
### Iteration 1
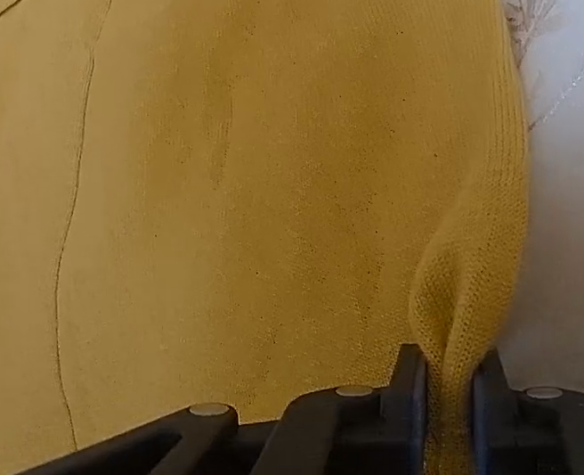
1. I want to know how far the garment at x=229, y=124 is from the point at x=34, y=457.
I get 6.6 inches.
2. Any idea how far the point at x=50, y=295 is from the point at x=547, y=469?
approx 9.5 inches
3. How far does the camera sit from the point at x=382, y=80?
It's roughly 7.9 inches from the lens.

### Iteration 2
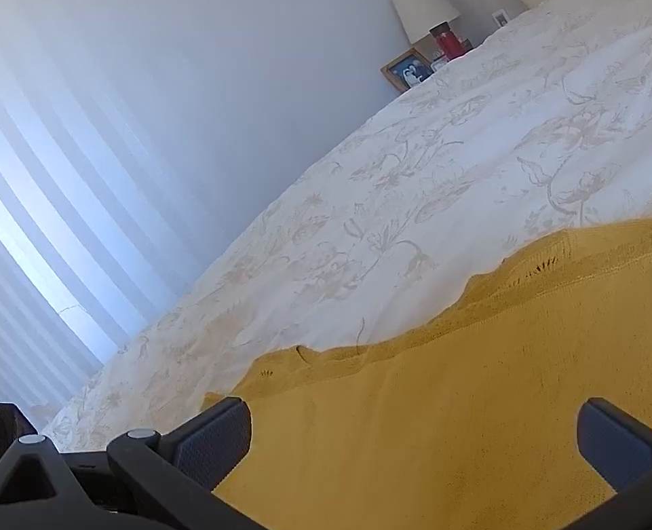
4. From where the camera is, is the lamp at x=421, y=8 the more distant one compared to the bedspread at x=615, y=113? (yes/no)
yes
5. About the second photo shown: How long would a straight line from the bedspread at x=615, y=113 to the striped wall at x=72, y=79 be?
63.0 inches
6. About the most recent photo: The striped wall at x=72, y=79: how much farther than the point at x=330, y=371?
Around 41.8 inches, I think.
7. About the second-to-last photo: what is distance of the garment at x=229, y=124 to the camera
9.4 inches or so.
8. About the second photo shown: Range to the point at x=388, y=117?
I'd say 36.5 inches.
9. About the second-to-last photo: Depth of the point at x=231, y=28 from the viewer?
10.1 inches from the camera.
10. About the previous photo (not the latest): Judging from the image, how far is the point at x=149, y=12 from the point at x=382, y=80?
It's about 5.9 inches.
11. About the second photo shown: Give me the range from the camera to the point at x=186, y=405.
Approximately 20.9 inches.
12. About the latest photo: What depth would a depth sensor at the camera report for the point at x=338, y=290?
Roughly 19.2 inches.
